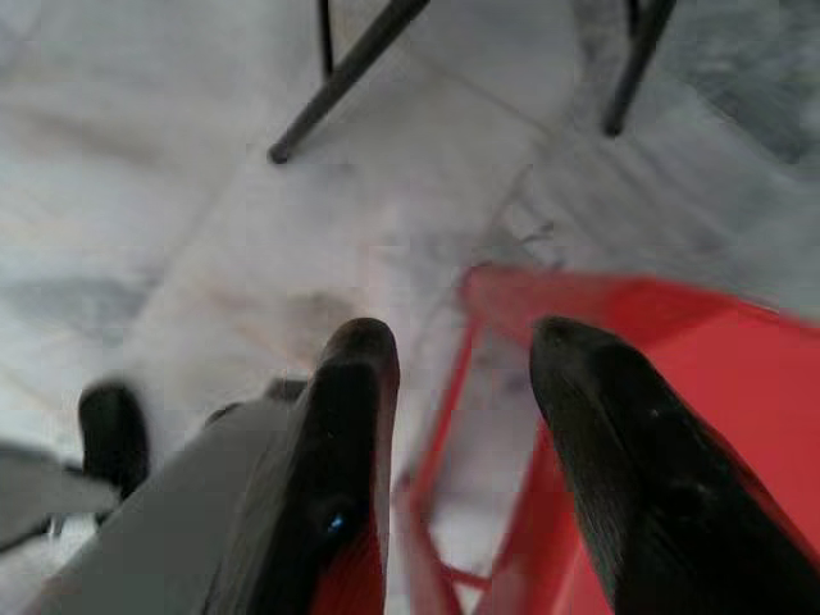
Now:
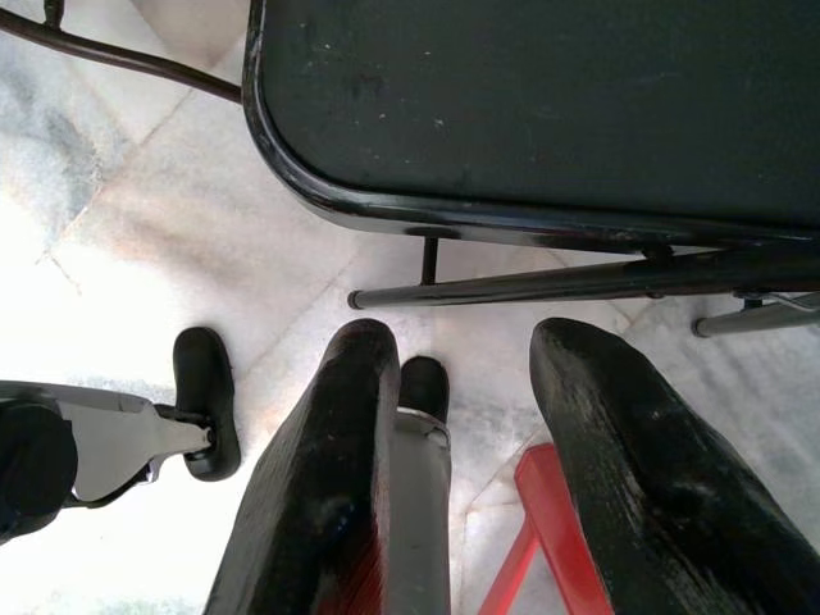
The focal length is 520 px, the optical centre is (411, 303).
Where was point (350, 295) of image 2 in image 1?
[273, 150]
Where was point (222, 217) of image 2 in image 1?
[129, 96]
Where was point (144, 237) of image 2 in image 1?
[51, 130]
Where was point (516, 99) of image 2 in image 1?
out of view
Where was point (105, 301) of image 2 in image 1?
[23, 201]
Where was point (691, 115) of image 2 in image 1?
out of view
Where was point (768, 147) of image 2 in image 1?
out of view
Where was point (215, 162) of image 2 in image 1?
[112, 42]
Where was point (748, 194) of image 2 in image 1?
out of view
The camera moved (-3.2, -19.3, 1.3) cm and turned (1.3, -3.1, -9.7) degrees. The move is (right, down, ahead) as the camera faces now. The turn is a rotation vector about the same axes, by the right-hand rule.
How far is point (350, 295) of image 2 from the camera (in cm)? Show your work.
Same point in image 1: (273, 150)
Lens distortion: small
Without the rotation = (273, 150) rotated by (-1.3, 3.1, 9.7) degrees = (330, 146)
Shift in y = 146 − 295 = -149 px
Pixels from centre = 146 − 303 = -157 px
Depth = (focal length × move down − pixels from centre × move ahead) / shift = (520 × (-19.3) − (-157) × 1.3) / (-149) = (-10036 − (-204.1)) / (-149) = -9831.9 / (-149) = 66.0 cm
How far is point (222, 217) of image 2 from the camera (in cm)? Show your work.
Same point in image 1: (129, 96)
Lens distortion: small
Without the rotation = (129, 96) rotated by (-1.3, 3.1, 9.7) degrees = (203, 74)
Shift in y = 74 − 217 = -143 px
Pixels from centre = 74 − 303 = -229 px
Depth = (focal length × move down − pixels from centre × move ahead) / shift = (520 × (-19.3) − (-229) × 1.3) / (-143) = (-10036 − (-297.7)) / (-143) = -9738.3 / (-143) = 68.1 cm
